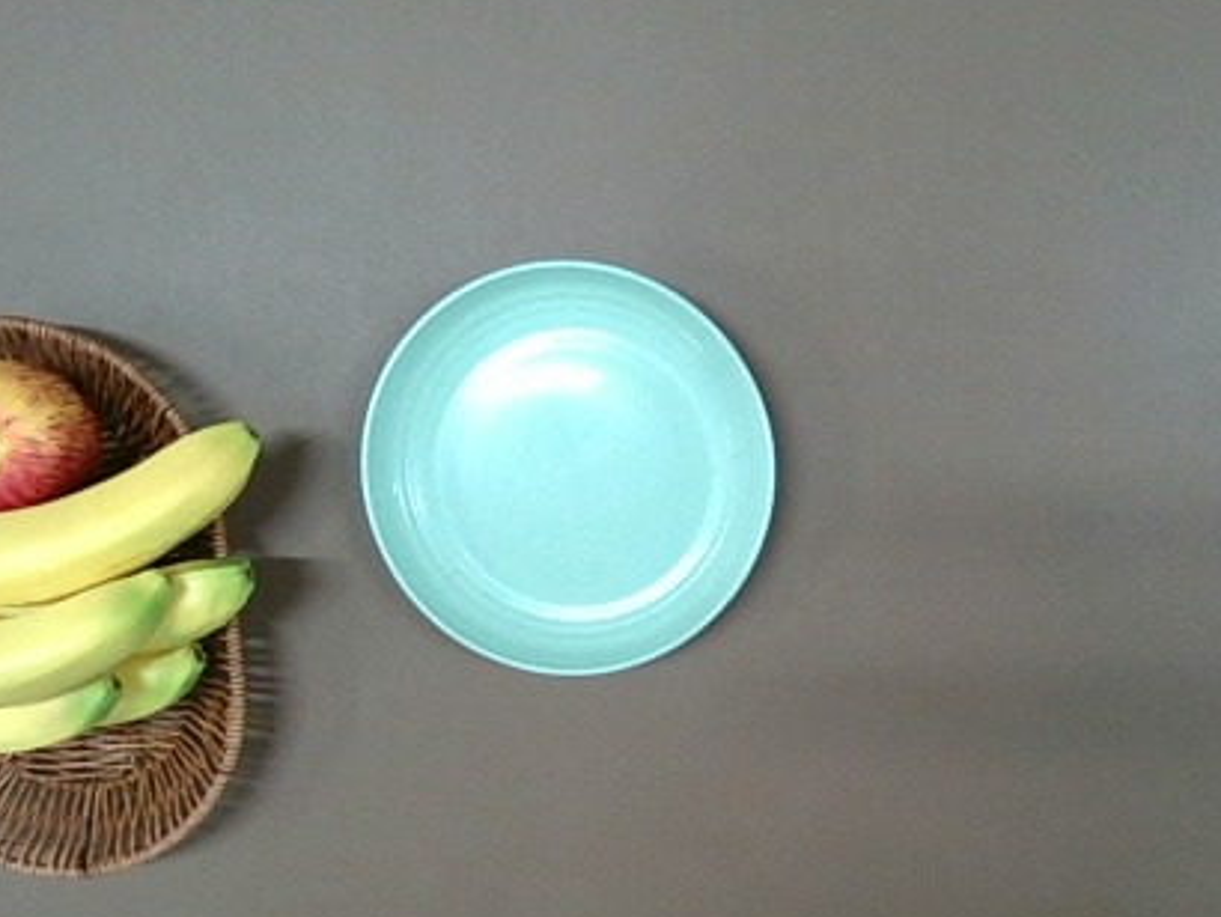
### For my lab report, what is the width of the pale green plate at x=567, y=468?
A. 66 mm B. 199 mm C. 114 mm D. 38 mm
B

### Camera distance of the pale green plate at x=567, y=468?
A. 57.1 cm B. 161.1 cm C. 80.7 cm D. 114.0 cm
A

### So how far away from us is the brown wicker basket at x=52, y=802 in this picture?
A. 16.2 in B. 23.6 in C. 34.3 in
B

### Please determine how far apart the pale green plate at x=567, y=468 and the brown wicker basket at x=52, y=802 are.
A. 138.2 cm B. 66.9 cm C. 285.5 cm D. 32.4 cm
D

